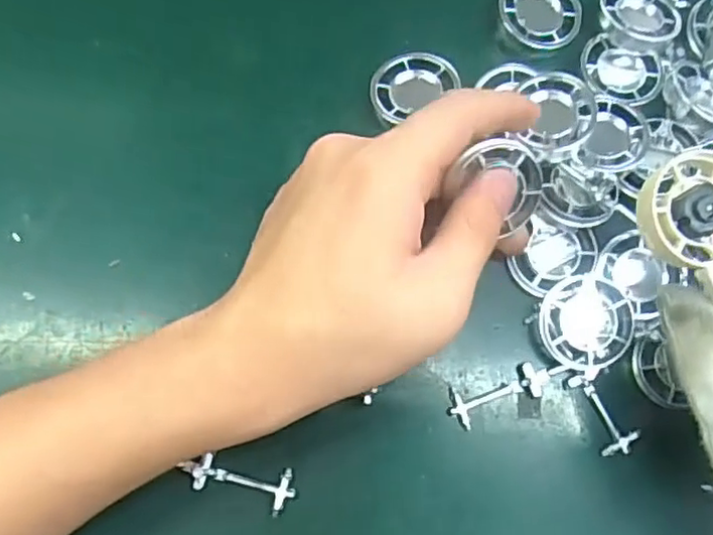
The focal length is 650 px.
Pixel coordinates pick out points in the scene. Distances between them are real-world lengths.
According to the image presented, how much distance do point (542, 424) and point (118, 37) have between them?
25.3cm

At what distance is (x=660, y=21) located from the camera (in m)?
0.29

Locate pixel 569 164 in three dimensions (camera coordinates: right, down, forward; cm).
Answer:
(9.1, -4.4, 27.6)

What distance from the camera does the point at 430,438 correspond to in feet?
0.86

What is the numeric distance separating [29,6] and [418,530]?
11.28 inches

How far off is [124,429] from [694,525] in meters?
0.23

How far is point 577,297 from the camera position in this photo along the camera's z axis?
262mm

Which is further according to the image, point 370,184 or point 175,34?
point 175,34

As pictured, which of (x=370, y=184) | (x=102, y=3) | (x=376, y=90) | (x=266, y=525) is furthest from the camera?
(x=102, y=3)

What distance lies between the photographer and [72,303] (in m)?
0.28

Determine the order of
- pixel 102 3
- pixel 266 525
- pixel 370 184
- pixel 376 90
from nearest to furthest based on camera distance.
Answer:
pixel 370 184, pixel 266 525, pixel 376 90, pixel 102 3

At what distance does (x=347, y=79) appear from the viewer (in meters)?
0.30

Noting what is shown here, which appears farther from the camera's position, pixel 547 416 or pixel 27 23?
pixel 27 23

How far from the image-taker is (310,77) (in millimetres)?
299

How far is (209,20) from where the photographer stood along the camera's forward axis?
0.31 m

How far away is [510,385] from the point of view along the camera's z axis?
0.27 meters

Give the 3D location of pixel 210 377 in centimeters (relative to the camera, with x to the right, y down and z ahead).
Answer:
(-4.6, 3.6, 21.4)

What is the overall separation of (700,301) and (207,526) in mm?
202

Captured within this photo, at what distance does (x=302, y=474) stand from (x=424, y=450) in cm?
5.0

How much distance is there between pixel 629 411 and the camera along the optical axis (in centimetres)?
26.3

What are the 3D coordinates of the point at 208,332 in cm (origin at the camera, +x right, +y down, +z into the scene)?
(-4.8, 2.2, 22.1)

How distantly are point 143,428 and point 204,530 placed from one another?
7.0 cm

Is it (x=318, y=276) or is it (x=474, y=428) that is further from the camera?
(x=474, y=428)
